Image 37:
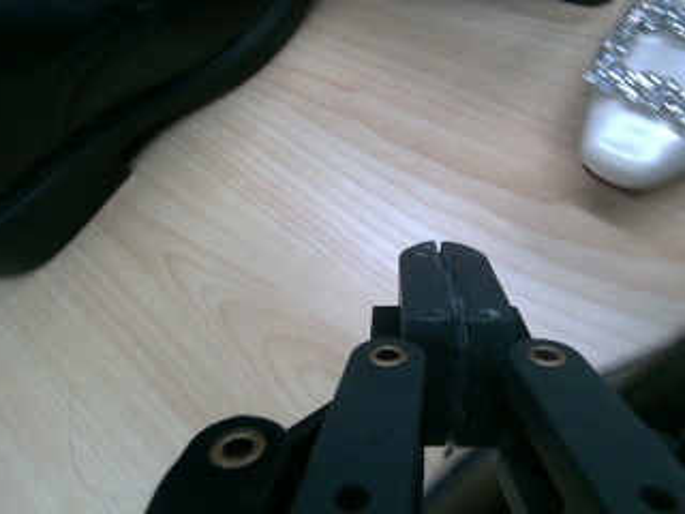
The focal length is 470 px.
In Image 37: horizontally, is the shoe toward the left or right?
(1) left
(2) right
(1)
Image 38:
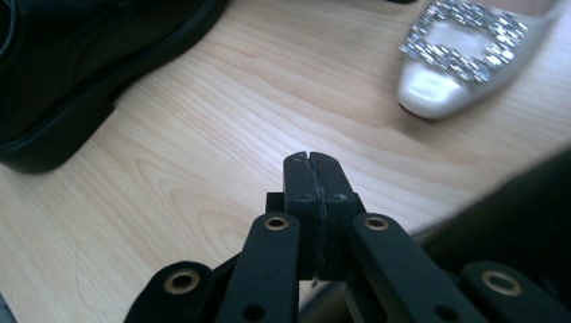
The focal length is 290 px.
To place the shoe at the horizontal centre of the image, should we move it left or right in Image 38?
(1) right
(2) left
(1)
